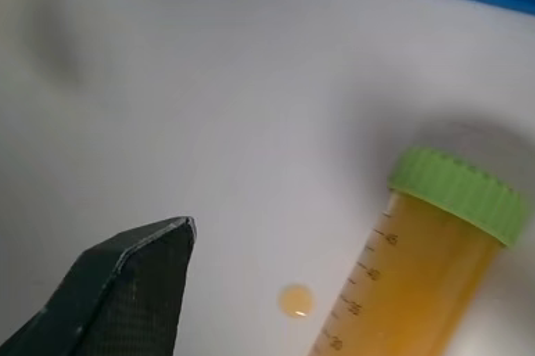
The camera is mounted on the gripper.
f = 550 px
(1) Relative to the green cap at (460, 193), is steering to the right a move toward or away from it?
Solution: toward
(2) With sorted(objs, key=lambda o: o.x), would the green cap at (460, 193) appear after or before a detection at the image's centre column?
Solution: after
